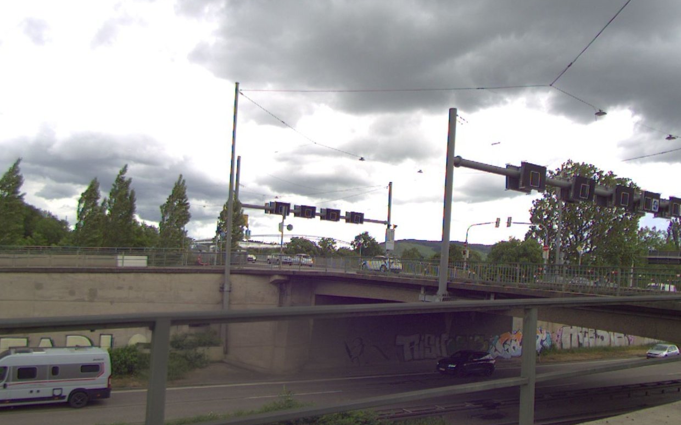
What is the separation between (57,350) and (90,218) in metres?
18.2

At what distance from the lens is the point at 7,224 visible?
37.3 meters

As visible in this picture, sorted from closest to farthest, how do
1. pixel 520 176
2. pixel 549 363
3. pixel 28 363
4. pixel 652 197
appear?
pixel 28 363
pixel 520 176
pixel 652 197
pixel 549 363

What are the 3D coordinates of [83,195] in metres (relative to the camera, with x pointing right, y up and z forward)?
(-19.57, 1.23, 40.58)

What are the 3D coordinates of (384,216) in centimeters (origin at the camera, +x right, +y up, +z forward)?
(510, -51, 6417)

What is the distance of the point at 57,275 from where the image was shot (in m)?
29.7

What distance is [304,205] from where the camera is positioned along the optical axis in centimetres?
5792

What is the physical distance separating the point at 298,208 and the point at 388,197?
1242 cm

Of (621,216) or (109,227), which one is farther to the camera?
(621,216)

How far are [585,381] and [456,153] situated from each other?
2094 cm

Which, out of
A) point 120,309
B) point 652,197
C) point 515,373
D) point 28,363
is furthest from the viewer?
point 515,373

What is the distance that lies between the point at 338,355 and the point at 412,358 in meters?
7.11

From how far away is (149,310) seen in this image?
32.2 m

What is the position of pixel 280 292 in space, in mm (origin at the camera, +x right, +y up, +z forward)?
(-4162, -5329, 37120)

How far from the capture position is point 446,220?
996 inches

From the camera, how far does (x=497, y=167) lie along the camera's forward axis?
27.5m

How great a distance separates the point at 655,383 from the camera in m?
35.0

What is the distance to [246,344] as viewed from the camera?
1392 inches

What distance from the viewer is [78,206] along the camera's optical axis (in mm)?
40492

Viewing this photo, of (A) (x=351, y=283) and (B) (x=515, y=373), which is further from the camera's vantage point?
(B) (x=515, y=373)

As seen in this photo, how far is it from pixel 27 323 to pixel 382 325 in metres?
24.1

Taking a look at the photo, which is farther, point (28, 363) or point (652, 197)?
point (652, 197)

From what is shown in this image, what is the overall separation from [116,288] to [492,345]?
32680 millimetres
